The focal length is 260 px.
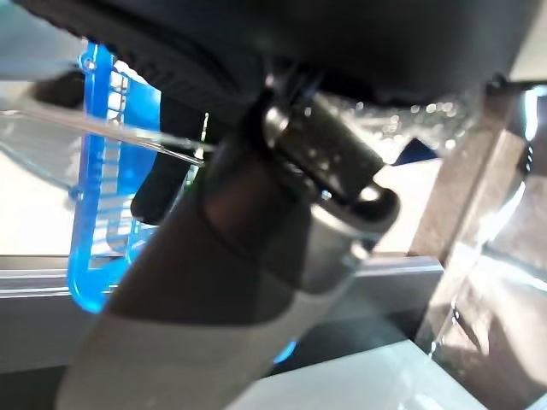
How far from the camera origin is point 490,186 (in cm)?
79.6

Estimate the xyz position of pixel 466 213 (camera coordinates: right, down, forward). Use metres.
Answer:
(0.603, -0.016, 0.812)

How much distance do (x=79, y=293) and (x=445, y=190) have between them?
100.5cm

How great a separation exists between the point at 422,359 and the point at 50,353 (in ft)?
3.310

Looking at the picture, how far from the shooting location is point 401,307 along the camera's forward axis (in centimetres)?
82.7

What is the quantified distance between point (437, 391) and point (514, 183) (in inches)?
28.16

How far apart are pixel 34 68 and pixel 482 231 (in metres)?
1.216

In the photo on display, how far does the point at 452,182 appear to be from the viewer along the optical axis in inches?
33.64

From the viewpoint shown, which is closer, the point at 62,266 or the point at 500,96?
the point at 62,266

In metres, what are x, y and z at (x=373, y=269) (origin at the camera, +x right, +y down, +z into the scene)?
(0.270, 0.141, 0.705)

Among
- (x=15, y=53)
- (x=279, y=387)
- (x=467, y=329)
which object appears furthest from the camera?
(x=467, y=329)

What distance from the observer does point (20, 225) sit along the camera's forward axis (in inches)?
18.35

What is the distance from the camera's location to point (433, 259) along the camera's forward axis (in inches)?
34.07

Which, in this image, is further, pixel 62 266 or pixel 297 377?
pixel 297 377

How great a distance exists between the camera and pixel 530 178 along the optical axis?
2.796ft

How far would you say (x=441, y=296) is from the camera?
35.99 inches

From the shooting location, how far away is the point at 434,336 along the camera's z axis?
3.295 ft

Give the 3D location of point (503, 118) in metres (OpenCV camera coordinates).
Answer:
(0.658, -0.287, 0.731)

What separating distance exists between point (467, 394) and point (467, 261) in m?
0.416

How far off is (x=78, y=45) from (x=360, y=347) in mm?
986

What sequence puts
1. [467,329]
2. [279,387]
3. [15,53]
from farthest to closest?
[467,329], [279,387], [15,53]

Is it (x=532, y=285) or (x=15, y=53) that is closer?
(x=15, y=53)

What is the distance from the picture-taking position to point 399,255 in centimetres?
97.9
